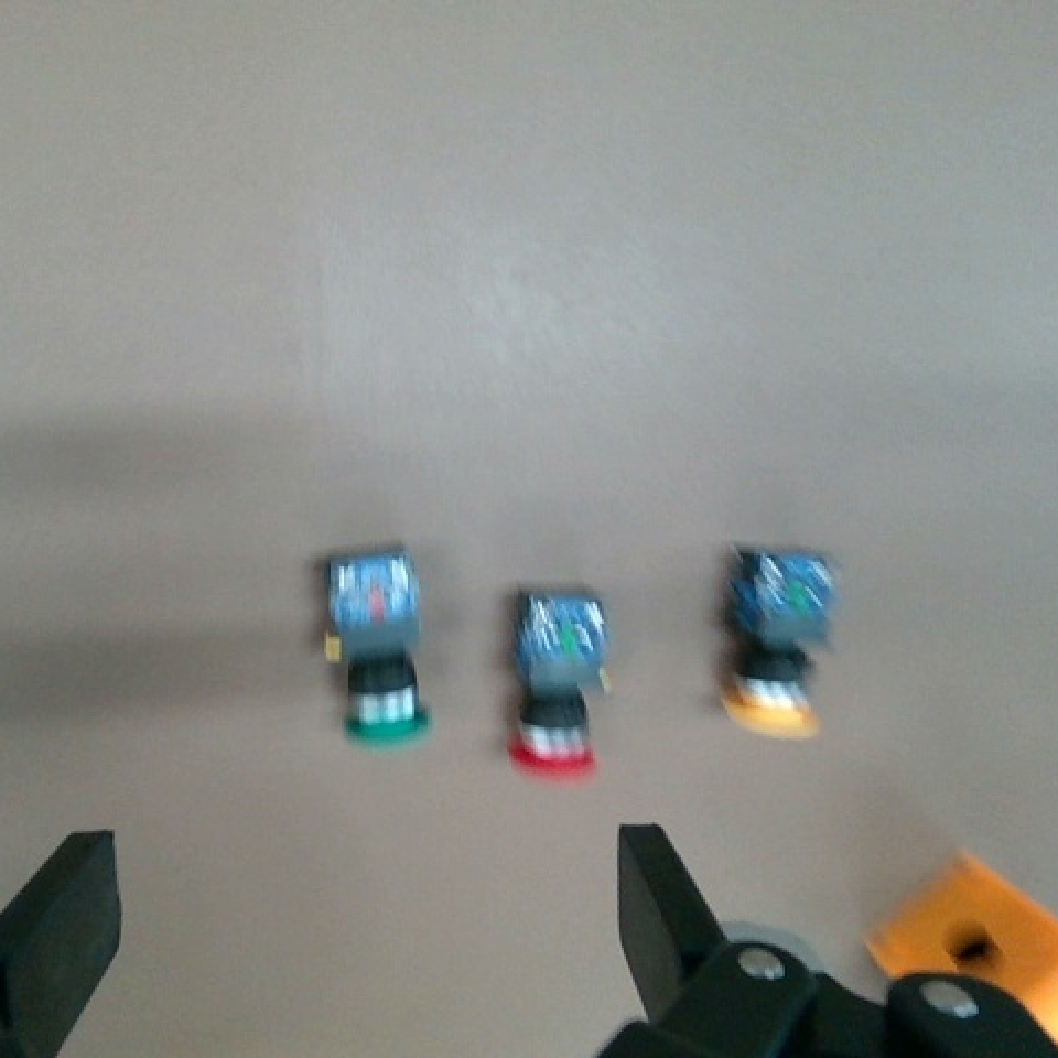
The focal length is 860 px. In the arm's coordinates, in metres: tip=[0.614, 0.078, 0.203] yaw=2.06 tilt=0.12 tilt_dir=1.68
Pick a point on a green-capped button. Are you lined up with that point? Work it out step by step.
Green-capped button: at (380, 644)
Where the gripper would land: (341, 614)
Offset right in the picture ≈ 0.014 m
Offset up in the picture ≈ -0.013 m
Picture right, in the arm's axes = (cos(yaw), sin(yaw)) = (cos(2.06), sin(2.06)) = (-0.470, 0.883)
Picture up, in the arm's axes = (-sin(yaw), cos(yaw)) = (-0.883, -0.470)
Move = offset right × picture right + offset up × picture up = 0.014 × (-0.470, 0.883) + (-0.013) × (-0.883, -0.470) = (0.005, 0.018) m
New position = tip + move = (0.614, 0.078) + (0.005, 0.018) = (0.619, 0.096) m
Distance to move = √(0.005² + 0.018²) = 0.019 m
Lined up (within 0.02 m)? 0.019 < 0.02, so yes
